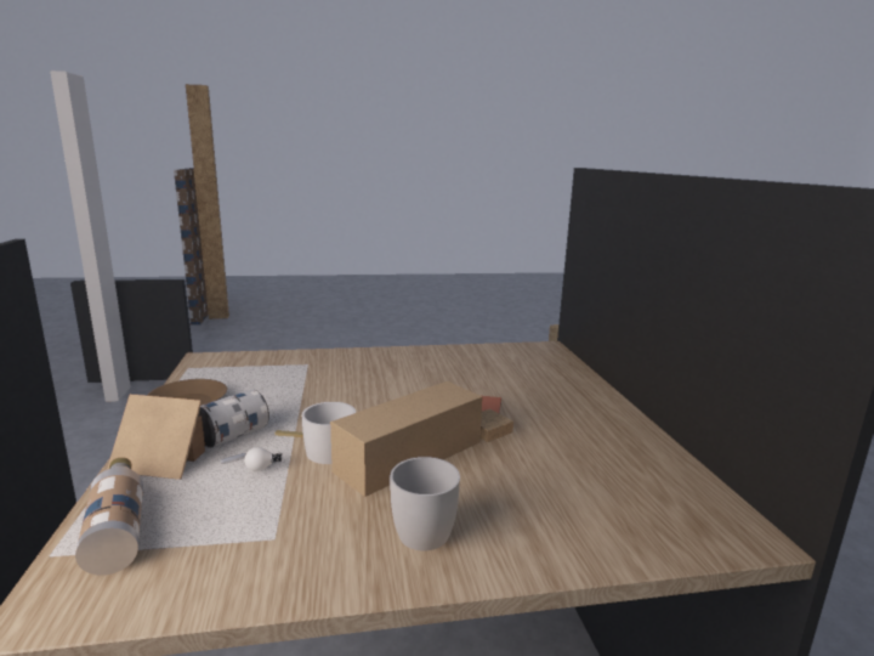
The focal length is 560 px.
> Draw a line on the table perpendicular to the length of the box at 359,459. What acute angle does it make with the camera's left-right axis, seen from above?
47 degrees.
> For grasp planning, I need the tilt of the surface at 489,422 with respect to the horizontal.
1 degree.
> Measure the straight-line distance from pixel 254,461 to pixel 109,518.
23.0 cm.
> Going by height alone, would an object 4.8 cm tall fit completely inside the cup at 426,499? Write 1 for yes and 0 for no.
1
